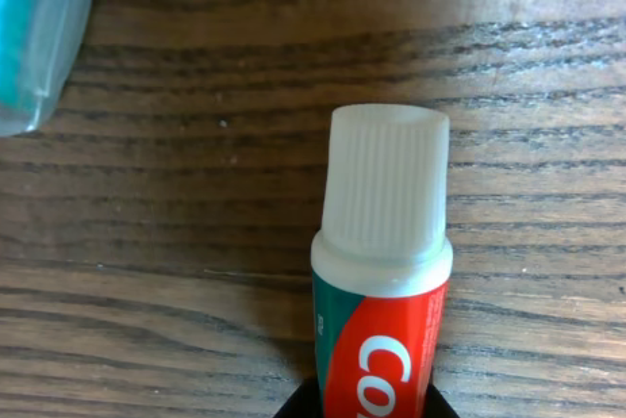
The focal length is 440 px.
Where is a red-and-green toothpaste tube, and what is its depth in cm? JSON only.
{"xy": [383, 254], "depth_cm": 6.2}
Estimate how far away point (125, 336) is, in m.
0.091
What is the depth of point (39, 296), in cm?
8.8
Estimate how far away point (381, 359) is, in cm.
6.6
